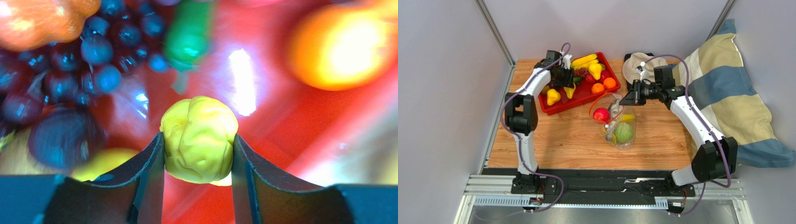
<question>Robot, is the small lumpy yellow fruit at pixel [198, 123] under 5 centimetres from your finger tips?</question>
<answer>yes</answer>
